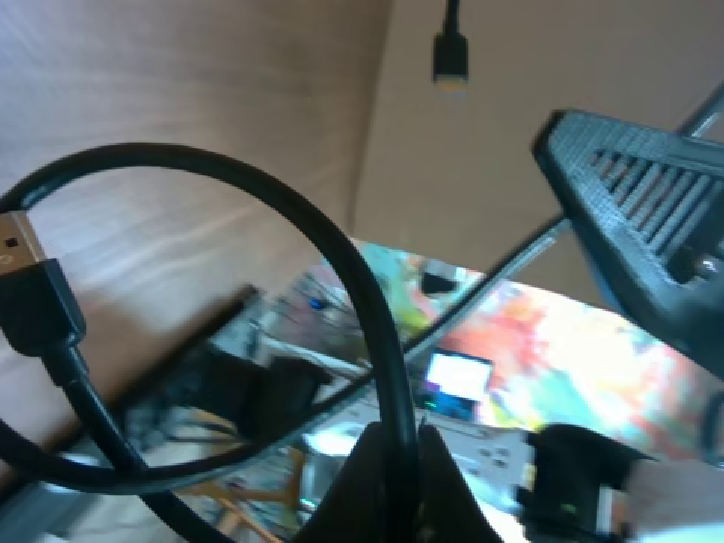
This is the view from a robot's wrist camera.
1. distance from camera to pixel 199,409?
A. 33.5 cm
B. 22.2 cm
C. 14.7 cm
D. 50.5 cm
D
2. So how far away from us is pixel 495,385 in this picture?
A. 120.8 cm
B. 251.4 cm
B
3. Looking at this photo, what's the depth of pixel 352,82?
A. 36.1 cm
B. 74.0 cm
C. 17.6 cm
B
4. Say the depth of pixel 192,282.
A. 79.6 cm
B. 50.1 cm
B
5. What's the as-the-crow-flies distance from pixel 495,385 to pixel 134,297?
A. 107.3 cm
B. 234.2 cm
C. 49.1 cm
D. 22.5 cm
B
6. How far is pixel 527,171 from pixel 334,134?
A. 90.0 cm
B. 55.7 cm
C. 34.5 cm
C
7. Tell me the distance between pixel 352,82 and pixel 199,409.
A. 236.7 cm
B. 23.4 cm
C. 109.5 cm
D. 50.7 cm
D
